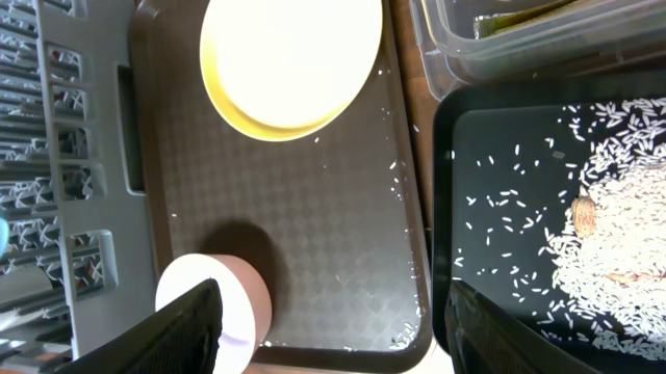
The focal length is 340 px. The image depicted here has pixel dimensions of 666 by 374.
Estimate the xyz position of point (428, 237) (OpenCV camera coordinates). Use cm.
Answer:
(7.9, 4.2, 27.1)

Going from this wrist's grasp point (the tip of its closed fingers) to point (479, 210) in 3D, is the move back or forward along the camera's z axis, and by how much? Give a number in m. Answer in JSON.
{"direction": "forward", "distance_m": 0.159}

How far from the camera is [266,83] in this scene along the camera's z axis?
32.3cm

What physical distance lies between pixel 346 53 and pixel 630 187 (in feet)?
0.739

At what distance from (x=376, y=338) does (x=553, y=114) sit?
0.222m

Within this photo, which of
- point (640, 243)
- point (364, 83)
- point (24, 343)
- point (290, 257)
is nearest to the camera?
point (640, 243)

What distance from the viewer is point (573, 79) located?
0.223 meters

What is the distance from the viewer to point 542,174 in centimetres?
23.6

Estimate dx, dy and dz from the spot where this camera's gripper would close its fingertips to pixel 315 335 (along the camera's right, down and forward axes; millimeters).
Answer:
(-13, 105, 219)

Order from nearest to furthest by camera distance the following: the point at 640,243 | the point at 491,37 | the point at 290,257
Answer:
1. the point at 491,37
2. the point at 640,243
3. the point at 290,257

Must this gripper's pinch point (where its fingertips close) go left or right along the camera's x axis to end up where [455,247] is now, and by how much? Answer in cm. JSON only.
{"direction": "right", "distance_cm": 9.8}

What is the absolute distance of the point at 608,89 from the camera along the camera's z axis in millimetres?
217

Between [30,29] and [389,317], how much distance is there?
1.388 ft

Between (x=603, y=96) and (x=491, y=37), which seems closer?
(x=491, y=37)

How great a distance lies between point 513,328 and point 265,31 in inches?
12.76

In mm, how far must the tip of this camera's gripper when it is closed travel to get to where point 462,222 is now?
194

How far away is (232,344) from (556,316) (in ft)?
0.924

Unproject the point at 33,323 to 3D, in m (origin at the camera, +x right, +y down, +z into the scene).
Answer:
(-0.387, 0.181, 0.438)

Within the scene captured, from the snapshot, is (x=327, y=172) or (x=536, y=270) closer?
(x=536, y=270)

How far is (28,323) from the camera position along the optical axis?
0.432 metres

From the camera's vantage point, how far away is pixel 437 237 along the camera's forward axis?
0.852 ft

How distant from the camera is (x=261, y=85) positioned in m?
0.325

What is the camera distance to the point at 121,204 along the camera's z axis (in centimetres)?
35.8

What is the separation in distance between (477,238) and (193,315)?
0.735 ft

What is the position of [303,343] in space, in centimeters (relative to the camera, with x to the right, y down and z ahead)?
(-2.5, 15.0, 31.9)

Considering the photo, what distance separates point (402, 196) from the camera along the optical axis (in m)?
0.277

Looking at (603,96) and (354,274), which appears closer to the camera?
(603,96)
